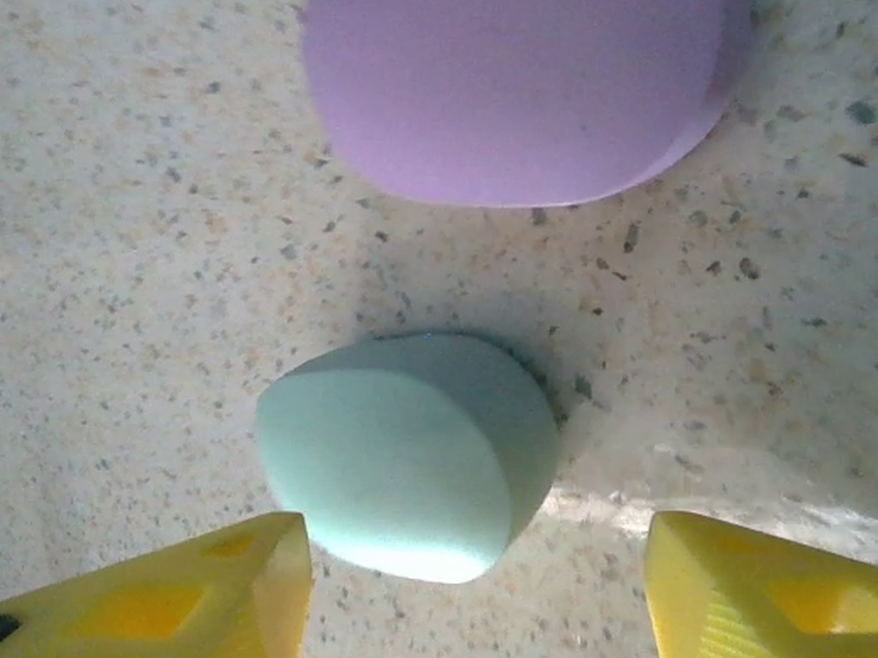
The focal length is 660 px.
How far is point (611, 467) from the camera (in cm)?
11.7
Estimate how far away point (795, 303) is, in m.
0.09
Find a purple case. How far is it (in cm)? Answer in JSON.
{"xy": [516, 41], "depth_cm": 7.6}
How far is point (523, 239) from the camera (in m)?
0.11
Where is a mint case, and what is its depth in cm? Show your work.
Position in the image: (406, 457)
Endpoints: (406, 335), (406, 577)
Span in pixels = 577 - 335 = 242 px
Actual span ~ 4.3 cm
Depth = focal length * actual span / span in pixels = 660 * 4.3 / 242 = 11.7 cm
